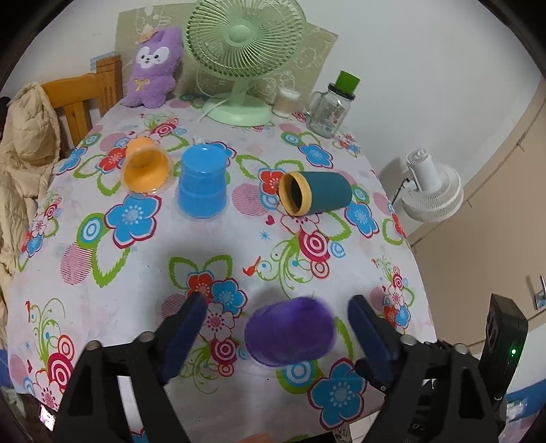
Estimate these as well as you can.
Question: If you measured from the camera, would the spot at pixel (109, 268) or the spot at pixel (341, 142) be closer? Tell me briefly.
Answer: It's the spot at pixel (109, 268).

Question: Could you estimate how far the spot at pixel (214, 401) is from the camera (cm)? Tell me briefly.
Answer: 15.9 cm, roughly.

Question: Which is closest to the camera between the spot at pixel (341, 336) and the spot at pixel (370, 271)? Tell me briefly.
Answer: Going with the spot at pixel (341, 336).

